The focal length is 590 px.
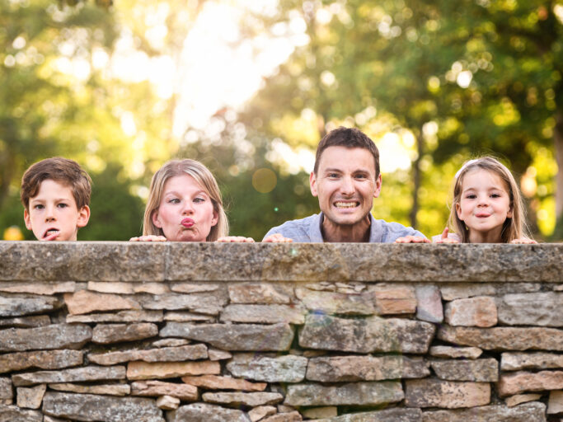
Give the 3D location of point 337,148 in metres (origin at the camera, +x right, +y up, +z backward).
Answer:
(0.32, 0.36, -3.41)

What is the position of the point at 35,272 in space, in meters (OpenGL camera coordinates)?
(-1.07, -0.27, -2.56)

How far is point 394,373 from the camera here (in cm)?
256

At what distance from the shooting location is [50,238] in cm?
356

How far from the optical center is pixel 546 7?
46.0 feet

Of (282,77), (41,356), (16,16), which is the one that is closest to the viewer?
(41,356)

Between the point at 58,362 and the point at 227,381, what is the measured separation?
741mm

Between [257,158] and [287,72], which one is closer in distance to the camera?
[257,158]

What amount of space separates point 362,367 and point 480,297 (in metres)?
0.61

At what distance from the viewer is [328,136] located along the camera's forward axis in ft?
11.6

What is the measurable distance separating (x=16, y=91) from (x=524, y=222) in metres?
20.5

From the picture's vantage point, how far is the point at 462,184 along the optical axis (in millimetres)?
3722

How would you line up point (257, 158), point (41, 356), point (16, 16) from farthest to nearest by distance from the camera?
point (16, 16), point (257, 158), point (41, 356)

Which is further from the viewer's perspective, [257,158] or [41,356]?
[257,158]

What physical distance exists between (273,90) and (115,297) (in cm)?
2258

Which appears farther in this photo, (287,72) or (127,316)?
(287,72)

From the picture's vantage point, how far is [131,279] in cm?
257

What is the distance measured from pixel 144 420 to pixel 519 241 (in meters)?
2.06

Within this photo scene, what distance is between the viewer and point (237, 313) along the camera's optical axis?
2.58m

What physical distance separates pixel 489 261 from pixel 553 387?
0.62m

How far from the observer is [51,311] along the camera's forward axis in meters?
2.60

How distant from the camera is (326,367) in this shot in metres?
2.56

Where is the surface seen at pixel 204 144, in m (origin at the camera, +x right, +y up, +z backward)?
(-1.91, 1.65, -14.70)
